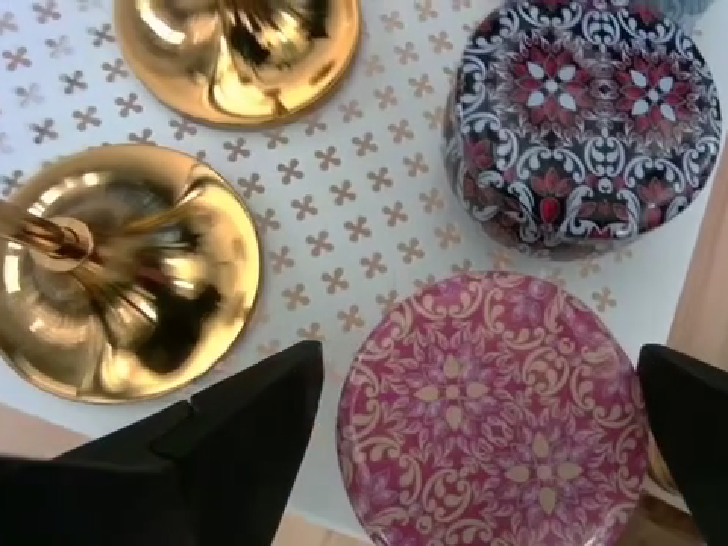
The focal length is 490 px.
Prompt: Looking down from my wrist, is the dark patterned round tin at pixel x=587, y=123 off to my left? (yes/no)
Response: No

Prompt: Is the dark patterned round tin still farther away than 0.98 in along the line the tool tip is pointing? (yes/no)
Response: No

Prompt: Would the hand remain short of the bases following a 1 in forward move along its axis? (yes/no)
Response: No

Prompt: How far the fingers are from the pink patterned disc (inches)? Answer in a sentence.
Response: From the fingertips, the distance to the pink patterned disc comes to 0.7 in.

Prompt: what's the side-to-side gap from the fingers to the bases
I need it in inches. Answer in a sentence.
Response: Laterally, the bases lie away from the gripper tips by 3.3 in left.

